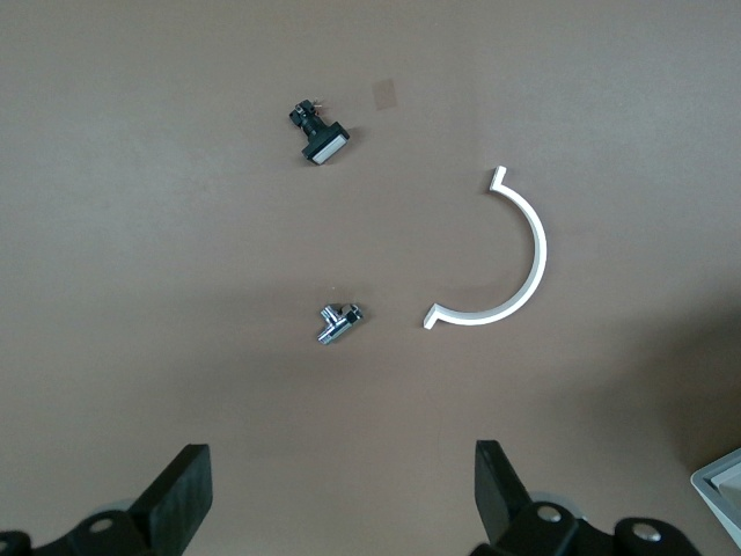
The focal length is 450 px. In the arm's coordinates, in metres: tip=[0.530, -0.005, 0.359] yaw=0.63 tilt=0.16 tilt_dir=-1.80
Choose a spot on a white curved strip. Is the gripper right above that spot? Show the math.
White curved strip: at (438, 313)
Going straight down, the gripper lands at: (402, 277)
Offset right in the image ≈ 0.040 m
Offset up in the image ≈ -0.037 m
Image right, in the arm's axes = (cos(yaw), sin(yaw)) = (cos(0.63), sin(0.63)) = (0.808, 0.589)
Image up, in the arm's axes = (-sin(yaw), cos(yaw)) = (-0.589, 0.808)
Move = offset right * image right + offset up * image up = 0.040 * (0.808, 0.589) + (-0.037) * (-0.589, 0.808) = (0.054, -0.006) m
Goal = tip + move = (0.530, -0.005) + (0.054, -0.006) = (0.584, -0.011) m
Length of the move = sqrt(0.054^2 + (-0.006)^2) = 0.054 m
Lined up (within 0.02 m)? 0.054 >= 0.02, so no
